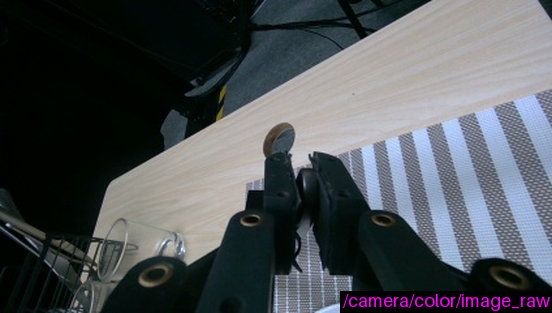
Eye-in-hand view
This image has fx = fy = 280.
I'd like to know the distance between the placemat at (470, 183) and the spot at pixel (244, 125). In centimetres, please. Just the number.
28.1
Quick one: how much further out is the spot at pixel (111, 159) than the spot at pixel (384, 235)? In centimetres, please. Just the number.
134.1
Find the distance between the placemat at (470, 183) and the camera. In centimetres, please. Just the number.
19.6
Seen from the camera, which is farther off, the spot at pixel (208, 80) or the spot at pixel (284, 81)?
spot at pixel (208, 80)
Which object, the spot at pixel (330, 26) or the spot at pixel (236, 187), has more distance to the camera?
spot at pixel (330, 26)
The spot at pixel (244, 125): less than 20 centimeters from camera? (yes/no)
No.
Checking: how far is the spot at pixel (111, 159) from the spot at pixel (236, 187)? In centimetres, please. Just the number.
129.8
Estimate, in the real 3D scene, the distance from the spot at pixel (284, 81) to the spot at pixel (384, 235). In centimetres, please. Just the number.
140.7
